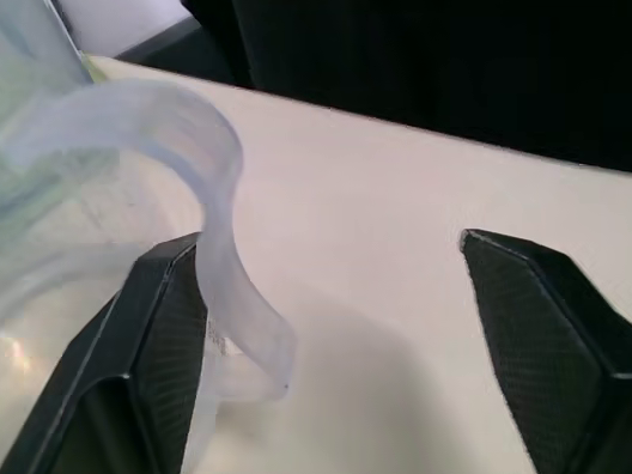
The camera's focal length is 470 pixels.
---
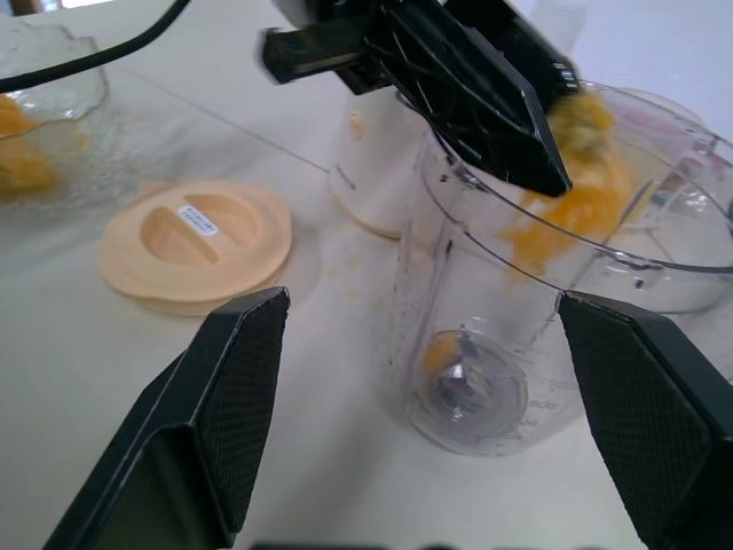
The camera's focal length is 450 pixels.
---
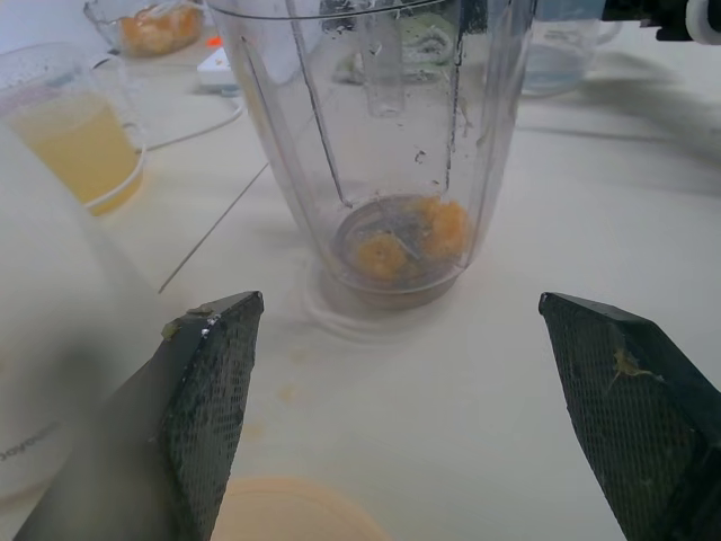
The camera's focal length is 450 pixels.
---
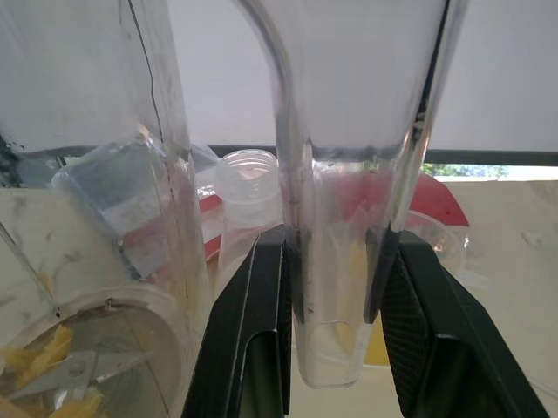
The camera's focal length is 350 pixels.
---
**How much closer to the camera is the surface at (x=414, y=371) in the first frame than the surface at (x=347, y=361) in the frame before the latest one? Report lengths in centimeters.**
11 cm.

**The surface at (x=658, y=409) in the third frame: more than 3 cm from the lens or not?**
Yes.

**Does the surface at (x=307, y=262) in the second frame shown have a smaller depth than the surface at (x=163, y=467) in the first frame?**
No.

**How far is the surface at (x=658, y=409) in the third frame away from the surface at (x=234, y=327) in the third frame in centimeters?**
Approximately 7 cm.

